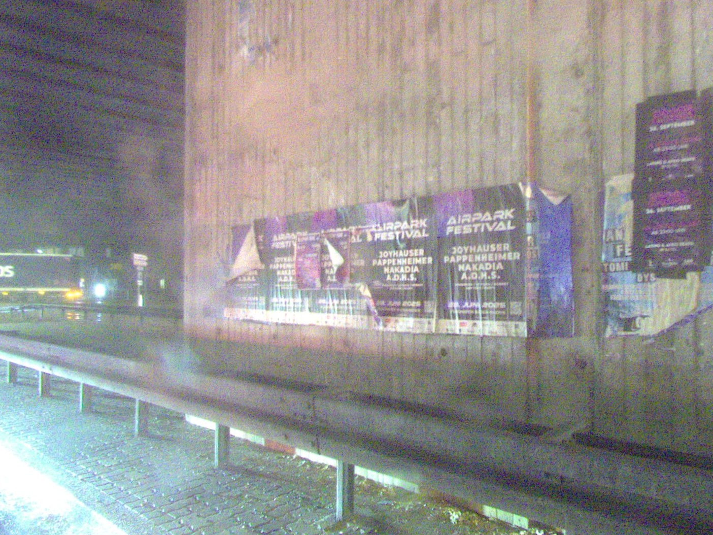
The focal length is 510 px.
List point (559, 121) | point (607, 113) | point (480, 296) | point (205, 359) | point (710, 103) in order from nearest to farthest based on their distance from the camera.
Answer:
point (710, 103), point (607, 113), point (559, 121), point (480, 296), point (205, 359)

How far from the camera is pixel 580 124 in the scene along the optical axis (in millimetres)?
2582

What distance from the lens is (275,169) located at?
4215 mm

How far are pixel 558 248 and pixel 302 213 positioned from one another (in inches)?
78.5

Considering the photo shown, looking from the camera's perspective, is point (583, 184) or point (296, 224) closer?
point (583, 184)

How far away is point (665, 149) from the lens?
2.27 metres

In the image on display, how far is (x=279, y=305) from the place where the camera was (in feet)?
13.5

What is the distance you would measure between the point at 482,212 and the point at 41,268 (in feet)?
166

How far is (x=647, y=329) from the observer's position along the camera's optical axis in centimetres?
228

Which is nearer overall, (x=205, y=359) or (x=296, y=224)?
(x=296, y=224)

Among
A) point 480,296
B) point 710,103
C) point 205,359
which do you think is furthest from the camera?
point 205,359

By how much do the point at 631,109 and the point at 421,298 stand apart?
5.02ft

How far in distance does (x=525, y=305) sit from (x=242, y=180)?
9.25 feet

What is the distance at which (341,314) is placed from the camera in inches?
143

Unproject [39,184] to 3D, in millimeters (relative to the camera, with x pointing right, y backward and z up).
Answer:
(-10802, -18173, 2750)

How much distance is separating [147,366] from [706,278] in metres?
8.73

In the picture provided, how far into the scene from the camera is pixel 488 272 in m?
2.84

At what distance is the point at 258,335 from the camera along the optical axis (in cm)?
437

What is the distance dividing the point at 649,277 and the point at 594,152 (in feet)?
2.22

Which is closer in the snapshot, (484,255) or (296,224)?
(484,255)

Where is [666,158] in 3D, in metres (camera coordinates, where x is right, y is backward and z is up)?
(1.42, -2.24, 0.49)

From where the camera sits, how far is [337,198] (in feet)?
12.2

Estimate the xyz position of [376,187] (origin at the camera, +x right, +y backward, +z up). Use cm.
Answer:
(14, -348, 54)
